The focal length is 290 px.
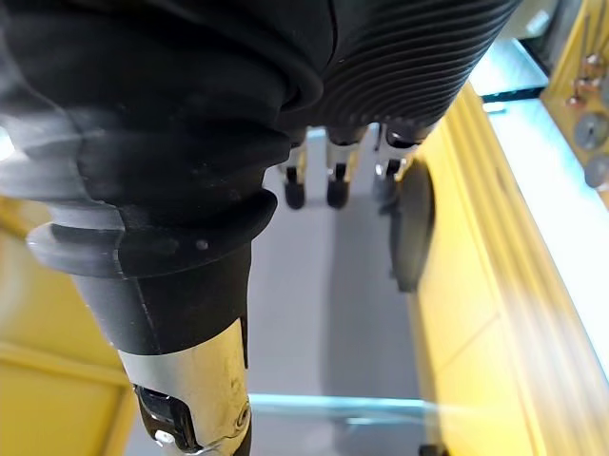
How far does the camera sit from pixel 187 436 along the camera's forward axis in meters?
0.10

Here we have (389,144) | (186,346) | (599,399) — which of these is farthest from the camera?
(599,399)

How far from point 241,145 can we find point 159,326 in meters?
0.05

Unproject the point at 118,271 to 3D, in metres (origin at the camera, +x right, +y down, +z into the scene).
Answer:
(-0.039, 0.007, 0.063)

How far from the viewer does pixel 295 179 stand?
0.17 meters

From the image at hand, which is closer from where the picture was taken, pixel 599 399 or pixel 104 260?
pixel 104 260

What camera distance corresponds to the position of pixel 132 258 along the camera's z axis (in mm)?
62

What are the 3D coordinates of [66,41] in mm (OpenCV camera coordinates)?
(-30, -26, 37)

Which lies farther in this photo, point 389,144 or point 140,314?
point 389,144

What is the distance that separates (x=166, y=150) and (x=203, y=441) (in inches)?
3.97

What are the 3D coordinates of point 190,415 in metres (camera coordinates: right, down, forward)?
(-0.036, 0.060, 0.098)

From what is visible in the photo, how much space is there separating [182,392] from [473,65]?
0.13 metres

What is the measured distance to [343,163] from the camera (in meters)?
0.17

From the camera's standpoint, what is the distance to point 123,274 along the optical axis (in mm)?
64

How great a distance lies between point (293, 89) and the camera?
64 millimetres

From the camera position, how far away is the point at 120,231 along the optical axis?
0.06 metres

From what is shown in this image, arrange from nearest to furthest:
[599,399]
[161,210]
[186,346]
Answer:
[161,210] < [186,346] < [599,399]

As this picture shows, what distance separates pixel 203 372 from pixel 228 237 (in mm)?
51

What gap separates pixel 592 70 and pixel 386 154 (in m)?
0.91

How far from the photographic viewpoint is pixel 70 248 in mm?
60

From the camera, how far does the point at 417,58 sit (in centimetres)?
7.4

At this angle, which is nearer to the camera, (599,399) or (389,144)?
(389,144)
